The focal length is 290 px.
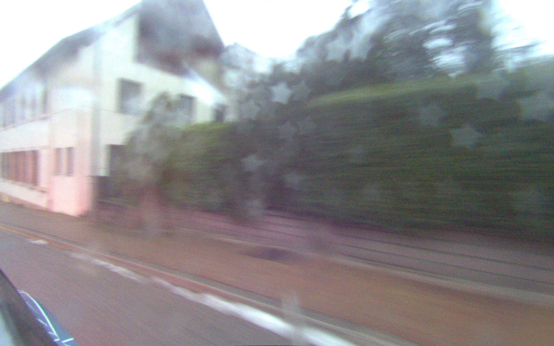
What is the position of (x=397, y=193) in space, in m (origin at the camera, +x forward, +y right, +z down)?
(3.63, 1.57, 0.26)

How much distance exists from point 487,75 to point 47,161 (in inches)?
578

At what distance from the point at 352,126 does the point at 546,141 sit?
202cm

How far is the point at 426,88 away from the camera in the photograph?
11.4ft

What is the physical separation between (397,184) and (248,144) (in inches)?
105

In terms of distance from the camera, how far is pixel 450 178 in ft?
10.7

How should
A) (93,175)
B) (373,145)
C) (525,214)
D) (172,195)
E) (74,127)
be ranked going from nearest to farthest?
1. (525,214)
2. (373,145)
3. (172,195)
4. (93,175)
5. (74,127)

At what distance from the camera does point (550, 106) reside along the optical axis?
9.31 feet

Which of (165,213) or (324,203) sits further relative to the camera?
(165,213)

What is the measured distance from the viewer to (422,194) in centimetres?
345

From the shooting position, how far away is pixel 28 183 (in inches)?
540

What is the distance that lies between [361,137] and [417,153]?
76 cm

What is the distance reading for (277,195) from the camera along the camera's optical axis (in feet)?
16.3

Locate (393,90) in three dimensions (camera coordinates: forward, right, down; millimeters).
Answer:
(3762, 1575, -1040)

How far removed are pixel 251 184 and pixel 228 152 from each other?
870 millimetres

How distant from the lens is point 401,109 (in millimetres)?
3617

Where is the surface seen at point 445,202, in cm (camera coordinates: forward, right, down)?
(332, 200, 35)

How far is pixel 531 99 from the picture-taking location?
2.96 m

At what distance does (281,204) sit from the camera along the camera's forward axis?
5061mm

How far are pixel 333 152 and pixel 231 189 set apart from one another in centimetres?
226

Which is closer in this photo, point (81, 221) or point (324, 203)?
point (324, 203)

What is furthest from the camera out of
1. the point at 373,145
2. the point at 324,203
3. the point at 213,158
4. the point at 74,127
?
the point at 74,127

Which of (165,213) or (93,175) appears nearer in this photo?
(165,213)
